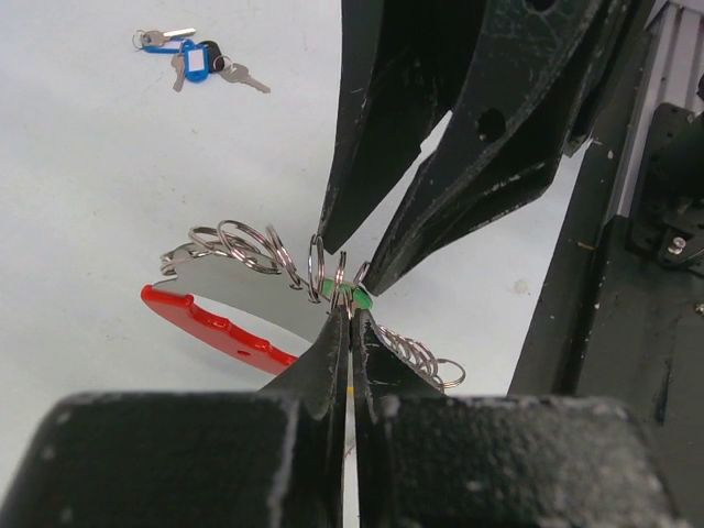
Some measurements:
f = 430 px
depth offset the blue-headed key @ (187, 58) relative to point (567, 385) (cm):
10.3
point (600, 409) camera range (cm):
3.5
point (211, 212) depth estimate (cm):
34.4
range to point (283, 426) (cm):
3.5
